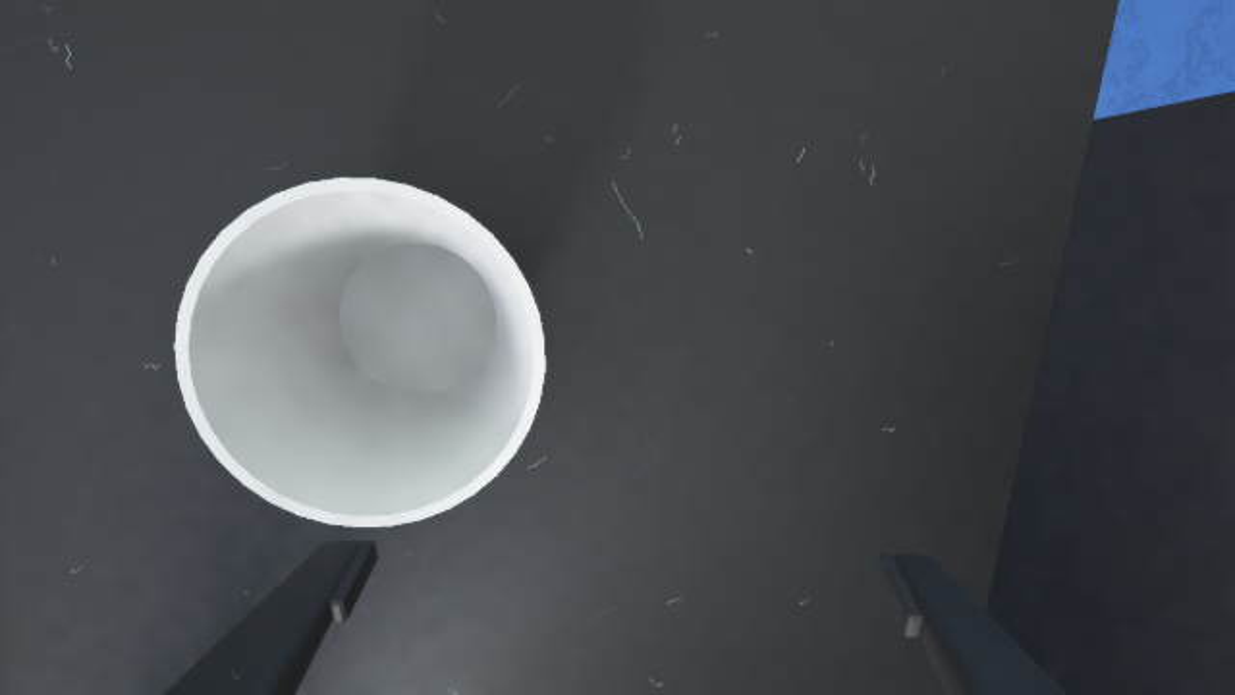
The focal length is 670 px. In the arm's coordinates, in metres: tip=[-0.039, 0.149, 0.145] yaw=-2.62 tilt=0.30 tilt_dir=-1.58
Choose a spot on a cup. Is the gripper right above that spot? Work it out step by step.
Cup: at (359, 352)
Spot straight below the gripper: (569, 375)
Error right in the image ≈ -0.078 m
Error up in the image ≈ 0.010 m
Image right, in the arm's axes = (cos(yaw), sin(yaw)) = (cos(-2.62), sin(-2.62)) = (-0.867, -0.498)
Image up, in the arm's axes = (-sin(yaw), cos(yaw)) = (0.498, -0.867)
Move = error right · image right + error up · image up = -0.078 · (-0.867, -0.498) + 0.010 · (0.498, -0.867) = (0.073, 0.030) m
Target = tip + move = (-0.039, 0.149) + (0.073, 0.030) = (0.034, 0.179) m
Length of the move = √(0.073² + 0.030²) = 0.079 m
Lined up (within 0.02 m)? 0.079 ≥ 0.02, so no
